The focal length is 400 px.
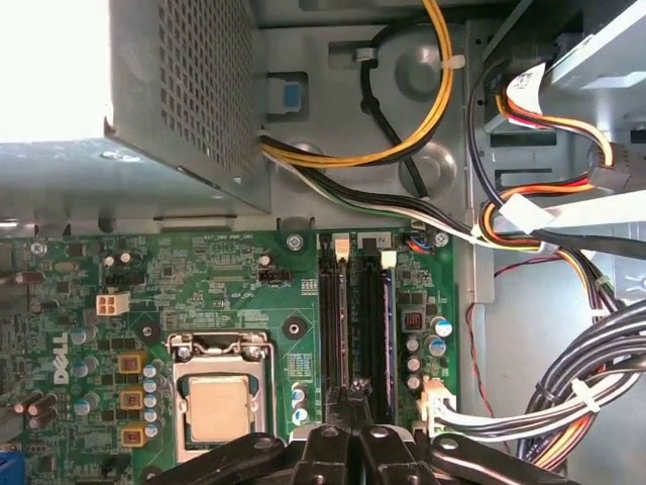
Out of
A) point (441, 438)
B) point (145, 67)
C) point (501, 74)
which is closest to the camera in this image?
point (145, 67)

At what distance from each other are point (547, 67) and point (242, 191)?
0.380ft

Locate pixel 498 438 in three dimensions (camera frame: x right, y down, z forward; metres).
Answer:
(0.069, 0.074, 0.154)

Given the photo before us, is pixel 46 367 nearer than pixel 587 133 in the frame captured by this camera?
No

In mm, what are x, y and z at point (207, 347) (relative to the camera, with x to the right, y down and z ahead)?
(-57, 50, 200)

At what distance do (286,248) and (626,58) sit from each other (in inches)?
5.85

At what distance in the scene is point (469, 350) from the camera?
0.678 feet

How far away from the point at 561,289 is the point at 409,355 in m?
0.09

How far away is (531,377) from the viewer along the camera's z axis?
0.21 meters

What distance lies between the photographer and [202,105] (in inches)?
4.10

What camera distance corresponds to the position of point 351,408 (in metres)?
0.13

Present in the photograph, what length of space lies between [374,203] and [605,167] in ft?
0.32

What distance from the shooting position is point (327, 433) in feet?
0.34

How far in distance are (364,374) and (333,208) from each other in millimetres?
84

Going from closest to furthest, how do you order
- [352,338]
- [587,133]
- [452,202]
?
[587,133]
[352,338]
[452,202]

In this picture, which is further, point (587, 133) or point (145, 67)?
point (587, 133)

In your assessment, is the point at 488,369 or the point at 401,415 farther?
the point at 488,369

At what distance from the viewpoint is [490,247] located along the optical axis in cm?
20.2

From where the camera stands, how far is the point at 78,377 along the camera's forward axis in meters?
0.20

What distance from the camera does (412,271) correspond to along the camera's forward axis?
0.20 meters

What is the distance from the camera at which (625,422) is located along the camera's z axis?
218mm

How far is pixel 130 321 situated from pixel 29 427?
0.08m

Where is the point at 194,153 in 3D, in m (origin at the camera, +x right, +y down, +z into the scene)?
(-0.031, -0.023, 0.098)
